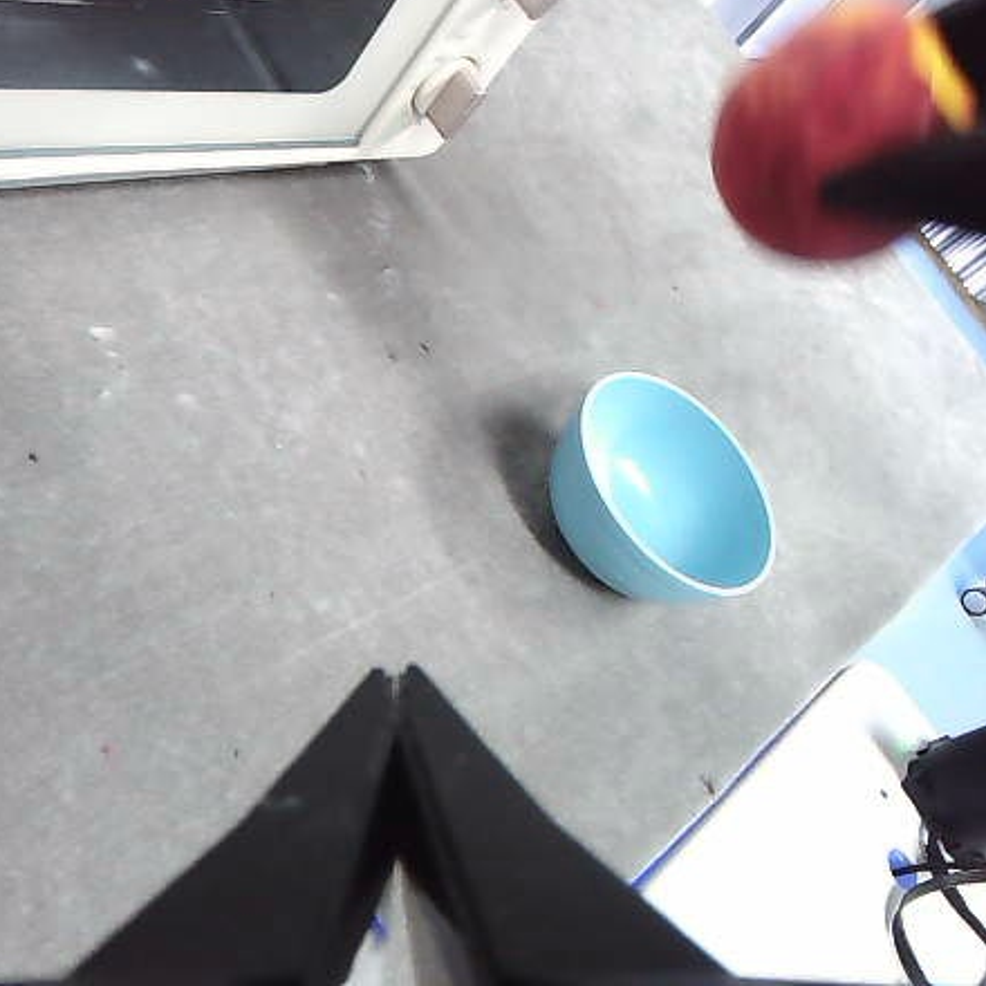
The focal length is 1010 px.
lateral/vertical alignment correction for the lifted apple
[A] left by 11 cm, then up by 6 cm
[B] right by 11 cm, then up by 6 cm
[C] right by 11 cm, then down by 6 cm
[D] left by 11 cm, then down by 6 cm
[B] right by 11 cm, then up by 6 cm
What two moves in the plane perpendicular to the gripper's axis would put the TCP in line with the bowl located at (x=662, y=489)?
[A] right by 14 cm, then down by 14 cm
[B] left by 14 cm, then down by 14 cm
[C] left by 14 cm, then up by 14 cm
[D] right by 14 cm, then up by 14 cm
[A] right by 14 cm, then down by 14 cm
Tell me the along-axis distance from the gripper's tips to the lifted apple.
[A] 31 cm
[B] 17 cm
[B] 17 cm
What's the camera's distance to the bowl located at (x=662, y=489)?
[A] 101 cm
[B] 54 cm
[B] 54 cm
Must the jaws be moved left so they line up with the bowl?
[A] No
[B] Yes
[A] No
